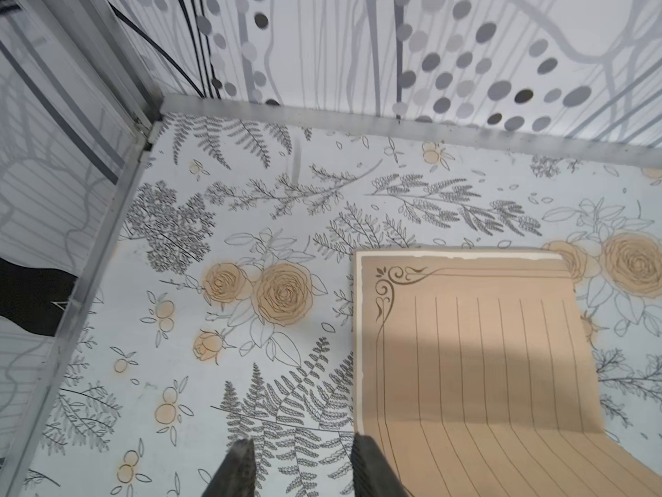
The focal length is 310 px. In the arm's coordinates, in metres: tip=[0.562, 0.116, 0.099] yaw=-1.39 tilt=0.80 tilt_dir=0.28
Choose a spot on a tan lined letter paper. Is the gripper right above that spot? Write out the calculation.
Tan lined letter paper: at (471, 361)
Where the gripper would land: (315, 418)
Gap right in the picture ≈ 0.096 m
Gap up in the picture ≈ 0.030 m
Picture right, in the arm's axes = (cos(yaw), sin(yaw)) = (cos(-1.39), sin(-1.39)) = (0.180, -0.984)
Picture up, in the arm's axes = (-sin(yaw), cos(yaw)) = (0.984, 0.180)
Move = gap right × picture right + gap up × picture up = 0.096 × (0.180, -0.984) + 0.030 × (0.984, 0.180) = (0.047, -0.089) m
Goal = tip + move = (0.562, 0.116) + (0.047, -0.089) = (0.609, 0.027) m
Length of the move = √(0.047² + (-0.089)²) = 0.101 m
Lined up (within 0.02 m)? 0.101 ≥ 0.02, so no
